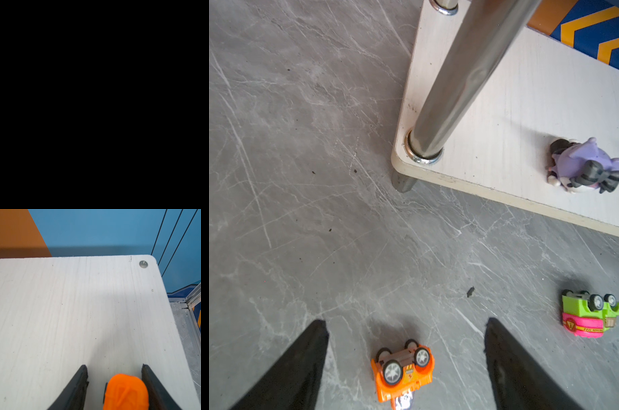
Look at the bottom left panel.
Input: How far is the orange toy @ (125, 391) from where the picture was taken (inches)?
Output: Around 2.6 in.
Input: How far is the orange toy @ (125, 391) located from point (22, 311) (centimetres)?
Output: Around 13.0 cm.
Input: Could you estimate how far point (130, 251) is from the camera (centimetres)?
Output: Depth: 33.8 cm.
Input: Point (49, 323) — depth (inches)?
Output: 5.0 in from the camera.
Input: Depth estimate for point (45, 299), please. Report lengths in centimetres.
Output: Maybe 14.1 cm.
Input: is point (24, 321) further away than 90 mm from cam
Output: Yes
